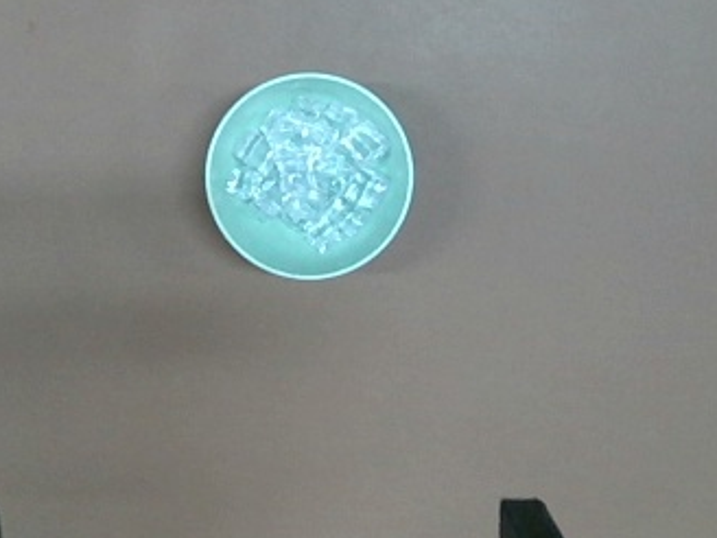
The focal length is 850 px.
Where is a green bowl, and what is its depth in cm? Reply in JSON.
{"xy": [269, 243], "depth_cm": 57.8}
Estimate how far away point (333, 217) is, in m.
0.581
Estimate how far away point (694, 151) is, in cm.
59.8
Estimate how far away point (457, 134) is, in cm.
59.6
